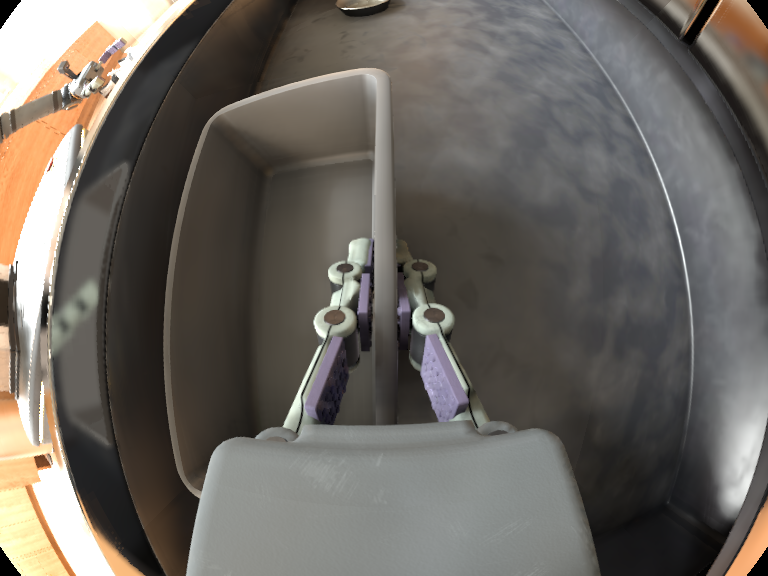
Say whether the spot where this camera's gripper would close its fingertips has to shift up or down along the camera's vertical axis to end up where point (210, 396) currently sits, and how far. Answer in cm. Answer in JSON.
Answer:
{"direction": "down", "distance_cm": 7.4}

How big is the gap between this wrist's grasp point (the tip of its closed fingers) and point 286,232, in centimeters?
9.2

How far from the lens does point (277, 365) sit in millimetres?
177

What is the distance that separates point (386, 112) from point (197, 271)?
5.40 inches

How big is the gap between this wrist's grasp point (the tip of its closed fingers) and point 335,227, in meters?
0.065

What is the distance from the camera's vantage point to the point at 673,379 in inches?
6.11

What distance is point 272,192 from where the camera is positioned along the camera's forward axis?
0.654ft

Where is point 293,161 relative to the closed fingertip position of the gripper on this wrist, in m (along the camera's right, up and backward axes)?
(-0.069, 0.092, -0.056)

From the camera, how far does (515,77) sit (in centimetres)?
22.6

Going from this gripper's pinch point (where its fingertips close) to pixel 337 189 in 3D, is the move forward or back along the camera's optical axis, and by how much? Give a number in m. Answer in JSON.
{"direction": "forward", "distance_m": 0.050}

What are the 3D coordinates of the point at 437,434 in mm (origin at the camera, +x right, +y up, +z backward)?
(11, -31, -52)

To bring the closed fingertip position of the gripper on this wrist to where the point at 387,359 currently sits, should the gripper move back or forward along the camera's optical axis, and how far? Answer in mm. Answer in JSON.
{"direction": "back", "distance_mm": 40}

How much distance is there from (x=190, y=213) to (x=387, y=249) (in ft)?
0.403

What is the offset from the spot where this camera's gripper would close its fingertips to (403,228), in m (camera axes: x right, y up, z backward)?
(0.017, 0.039, -0.074)

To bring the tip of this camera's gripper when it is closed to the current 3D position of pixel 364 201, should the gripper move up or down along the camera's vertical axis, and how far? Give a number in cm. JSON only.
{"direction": "up", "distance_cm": 5.2}

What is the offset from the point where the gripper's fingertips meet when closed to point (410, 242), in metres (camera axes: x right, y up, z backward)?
(0.022, 0.027, -0.071)

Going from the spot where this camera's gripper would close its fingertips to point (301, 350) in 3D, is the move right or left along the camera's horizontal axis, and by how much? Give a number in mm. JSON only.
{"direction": "left", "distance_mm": 53}

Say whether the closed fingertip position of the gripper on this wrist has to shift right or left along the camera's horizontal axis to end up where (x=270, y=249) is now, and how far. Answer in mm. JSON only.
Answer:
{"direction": "left", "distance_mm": 82}

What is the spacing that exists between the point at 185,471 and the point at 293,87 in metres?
0.236

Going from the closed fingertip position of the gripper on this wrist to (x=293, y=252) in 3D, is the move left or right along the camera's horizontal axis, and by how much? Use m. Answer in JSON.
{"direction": "left", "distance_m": 0.062}
